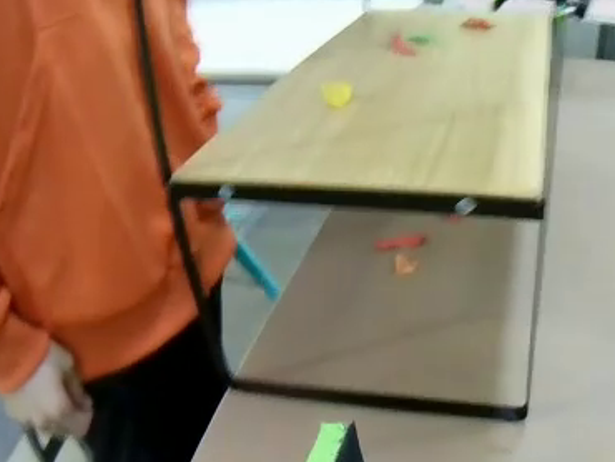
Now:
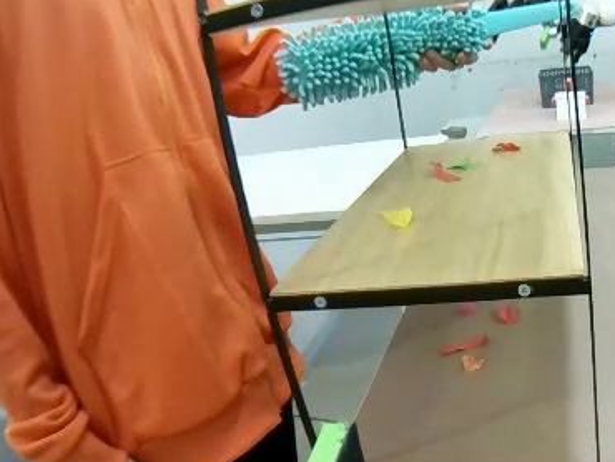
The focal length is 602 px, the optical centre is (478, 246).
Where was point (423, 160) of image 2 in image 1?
[381, 26]
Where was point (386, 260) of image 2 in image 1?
[309, 147]
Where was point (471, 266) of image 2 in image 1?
[406, 169]
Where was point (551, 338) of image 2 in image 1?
[496, 244]
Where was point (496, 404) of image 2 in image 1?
[425, 315]
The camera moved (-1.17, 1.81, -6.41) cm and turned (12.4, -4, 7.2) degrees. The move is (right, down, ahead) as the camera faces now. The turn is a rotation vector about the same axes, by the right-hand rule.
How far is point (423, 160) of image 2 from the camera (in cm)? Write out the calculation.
In image 1: (381, 26)
Lens distortion: too large to triangulate
Estimated depth ≈ 65.3 cm
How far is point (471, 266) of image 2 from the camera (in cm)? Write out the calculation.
In image 1: (406, 169)
Lens distortion: small
With the camera's turn undone = (406, 169) rotated by (-12.4, 4, -7.2) degrees = (448, 307)
Disparity in y = 307 - 266 = 41 px
Pixels from centre = 307 - 246 = 61 px
Depth = (focal length · move down - pixels from centre · move ahead) / disparity = (602 · 1.81 - 61 · (-6.41)) / 41 = (1089.62 - (-391.01)) / 41 = 1480.63 / 41 = 36.1 cm
